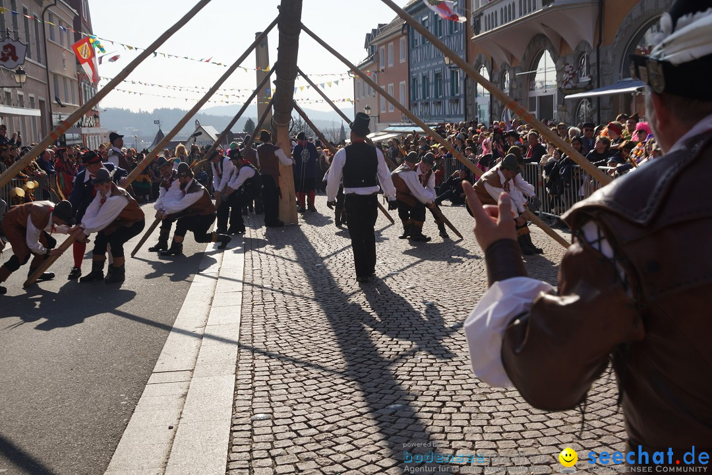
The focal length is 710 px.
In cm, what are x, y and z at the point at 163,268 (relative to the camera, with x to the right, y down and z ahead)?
(-281, 45, 1038)

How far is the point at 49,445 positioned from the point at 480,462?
2.43 metres

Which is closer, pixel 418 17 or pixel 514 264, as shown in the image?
pixel 514 264

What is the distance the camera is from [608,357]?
1.54m

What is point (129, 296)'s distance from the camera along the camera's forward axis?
8312 mm

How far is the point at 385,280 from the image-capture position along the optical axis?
8523mm

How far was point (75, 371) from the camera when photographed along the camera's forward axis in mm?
5465

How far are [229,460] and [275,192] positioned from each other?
11090 millimetres

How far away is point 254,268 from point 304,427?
587 centimetres

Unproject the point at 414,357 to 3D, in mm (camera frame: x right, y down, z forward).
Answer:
(444, 911, 5398)

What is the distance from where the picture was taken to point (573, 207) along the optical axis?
1476mm

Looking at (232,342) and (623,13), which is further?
(623,13)

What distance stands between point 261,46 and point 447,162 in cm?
589

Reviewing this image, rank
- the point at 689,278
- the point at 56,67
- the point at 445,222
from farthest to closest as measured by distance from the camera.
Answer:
1. the point at 56,67
2. the point at 445,222
3. the point at 689,278

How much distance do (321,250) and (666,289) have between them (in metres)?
9.99

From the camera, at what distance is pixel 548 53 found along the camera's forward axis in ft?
78.3

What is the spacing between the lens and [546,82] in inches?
940

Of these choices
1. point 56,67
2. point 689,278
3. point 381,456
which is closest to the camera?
point 689,278

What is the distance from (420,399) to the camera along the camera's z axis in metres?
4.48

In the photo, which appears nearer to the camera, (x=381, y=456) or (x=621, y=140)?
(x=381, y=456)

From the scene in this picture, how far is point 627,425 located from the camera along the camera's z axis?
160cm

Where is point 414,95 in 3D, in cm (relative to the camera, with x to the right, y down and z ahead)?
(366, -886, 4444)

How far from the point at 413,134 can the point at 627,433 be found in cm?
2703
